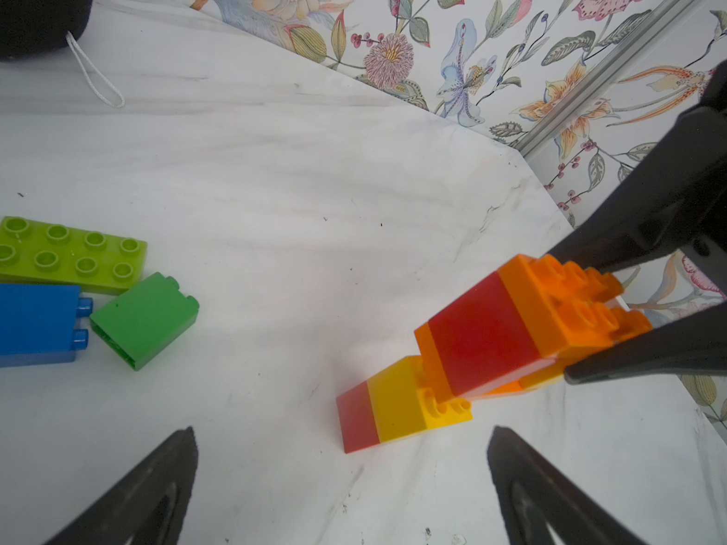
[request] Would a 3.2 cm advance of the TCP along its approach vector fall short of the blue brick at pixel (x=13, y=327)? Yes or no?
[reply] Yes.
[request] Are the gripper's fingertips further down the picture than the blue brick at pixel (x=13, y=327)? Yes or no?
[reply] Yes.
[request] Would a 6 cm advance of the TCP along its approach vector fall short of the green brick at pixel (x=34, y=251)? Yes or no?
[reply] Yes.
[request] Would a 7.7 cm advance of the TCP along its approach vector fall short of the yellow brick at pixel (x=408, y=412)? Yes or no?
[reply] No.
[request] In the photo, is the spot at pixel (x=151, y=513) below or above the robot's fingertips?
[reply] Below.
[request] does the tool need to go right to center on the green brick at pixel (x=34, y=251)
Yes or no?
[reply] No.
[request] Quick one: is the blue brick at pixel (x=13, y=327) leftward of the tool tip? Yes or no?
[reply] Yes.
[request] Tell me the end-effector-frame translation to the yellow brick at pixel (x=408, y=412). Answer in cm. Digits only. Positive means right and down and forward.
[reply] +2.9, +3.0, +3.8
